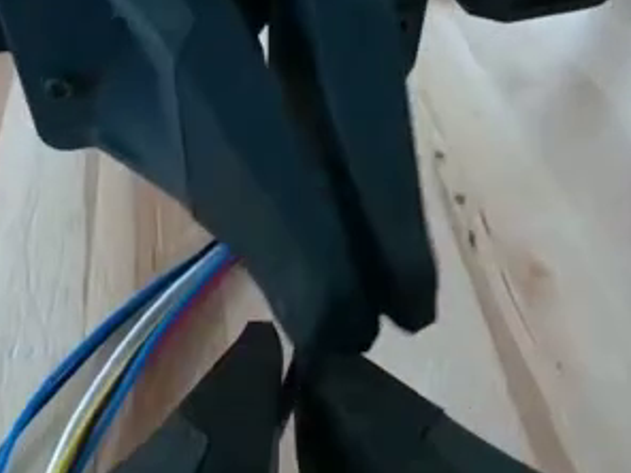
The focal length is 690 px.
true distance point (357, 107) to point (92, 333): 15 cm
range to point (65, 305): 22 cm
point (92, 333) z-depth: 21 cm
